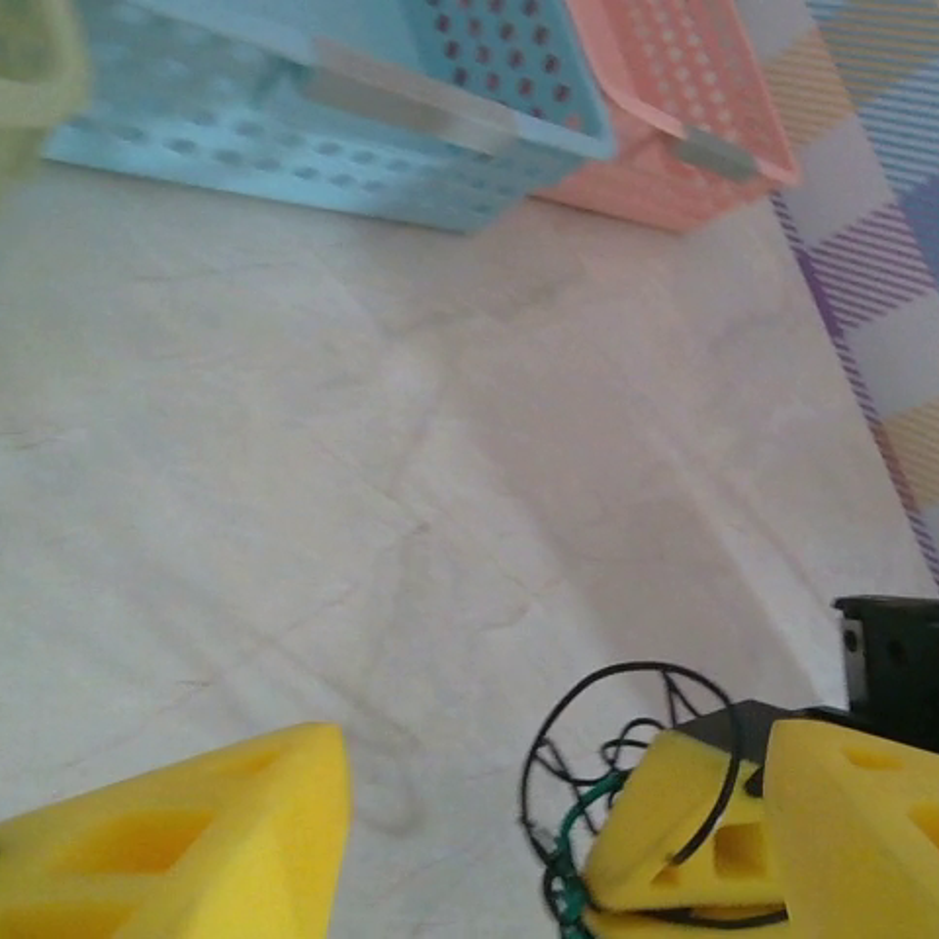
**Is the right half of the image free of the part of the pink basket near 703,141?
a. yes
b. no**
b

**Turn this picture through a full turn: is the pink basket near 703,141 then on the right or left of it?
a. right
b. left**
a

